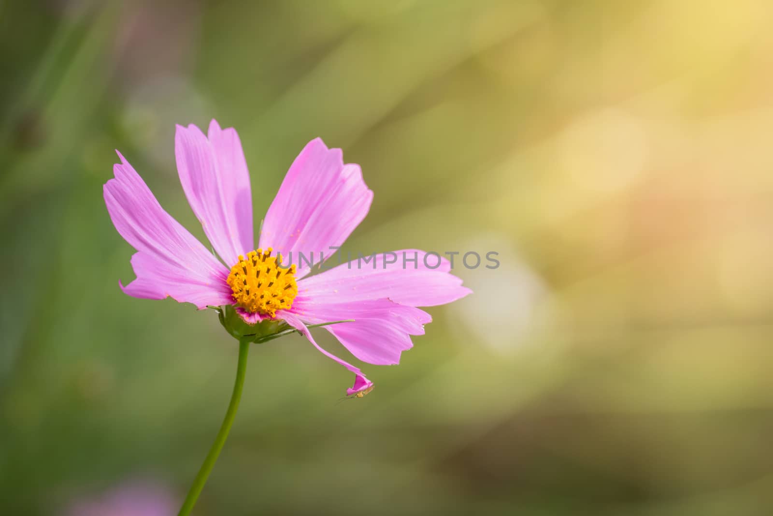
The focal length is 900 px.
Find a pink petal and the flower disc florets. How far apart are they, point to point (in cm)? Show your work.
Pink petal: pixel (388, 280), depth ≈ 16.7 cm
Flower disc florets: pixel (262, 283), depth ≈ 15.0 cm
Offset across the image ≈ 2.1 cm
Depth offset = 16.7 - 15.0 = 1.7 cm
Total distance = sqrt(offset across the image^2 + depth offset^2) = sqrt(2.1^2 + 1.7^2) = 2.7 cm
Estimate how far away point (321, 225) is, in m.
0.178
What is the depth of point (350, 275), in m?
0.176
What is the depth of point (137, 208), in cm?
14.0
